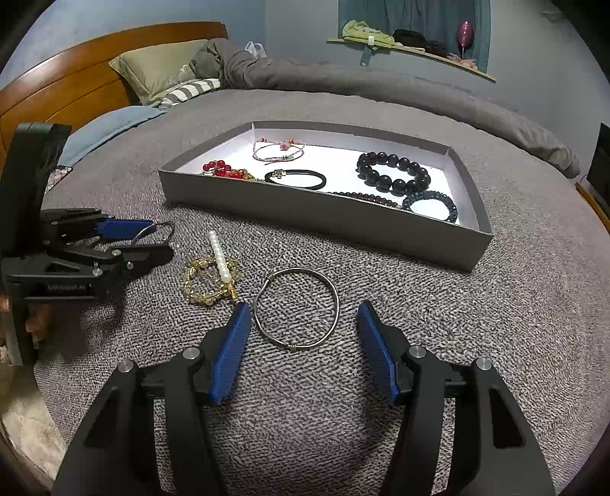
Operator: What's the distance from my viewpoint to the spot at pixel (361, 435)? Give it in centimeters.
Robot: approximately 8.0 cm
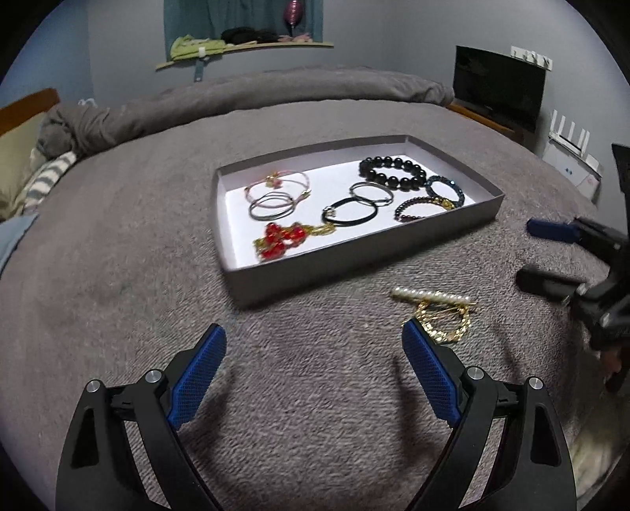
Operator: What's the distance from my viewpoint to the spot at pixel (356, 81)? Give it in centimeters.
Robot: approximately 69.5 cm
